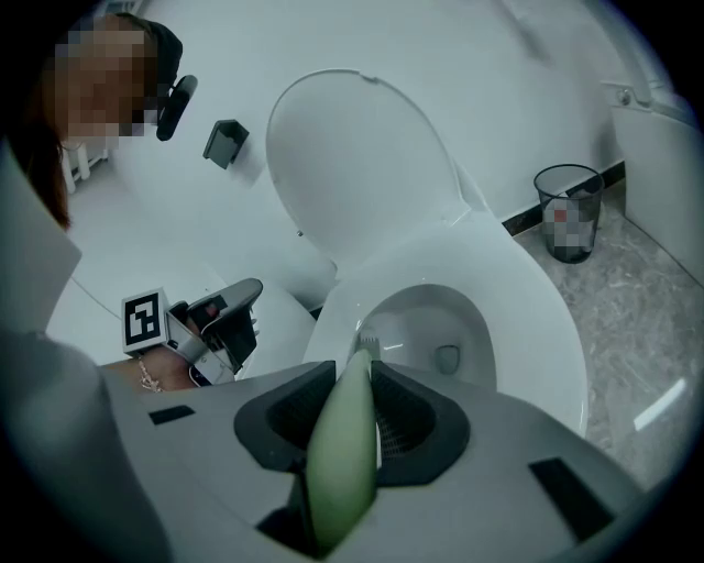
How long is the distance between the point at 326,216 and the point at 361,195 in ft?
0.31

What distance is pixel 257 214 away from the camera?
723 mm

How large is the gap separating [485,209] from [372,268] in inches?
9.72

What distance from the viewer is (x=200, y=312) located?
0.511 ft

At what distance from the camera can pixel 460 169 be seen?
0.23 metres

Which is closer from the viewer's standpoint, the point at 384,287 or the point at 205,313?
the point at 205,313

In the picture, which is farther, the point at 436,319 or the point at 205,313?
the point at 436,319

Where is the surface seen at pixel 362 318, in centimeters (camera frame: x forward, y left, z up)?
(29.3, -1.6, -6.7)

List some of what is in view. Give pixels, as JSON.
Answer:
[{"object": "wire waste bin", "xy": [569, 210]}]

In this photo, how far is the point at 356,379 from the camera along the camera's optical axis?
103mm

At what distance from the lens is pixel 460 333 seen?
33.7cm

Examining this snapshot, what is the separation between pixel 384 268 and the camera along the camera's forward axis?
0.31 m

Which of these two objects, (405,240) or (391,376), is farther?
(405,240)

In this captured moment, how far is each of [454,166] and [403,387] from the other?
1.082ft

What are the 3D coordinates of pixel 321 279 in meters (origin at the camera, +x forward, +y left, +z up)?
(0.965, 0.186, 0.007)

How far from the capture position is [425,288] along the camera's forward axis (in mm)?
260

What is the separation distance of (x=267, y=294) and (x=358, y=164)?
2.053 feet

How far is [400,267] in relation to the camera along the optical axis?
292mm
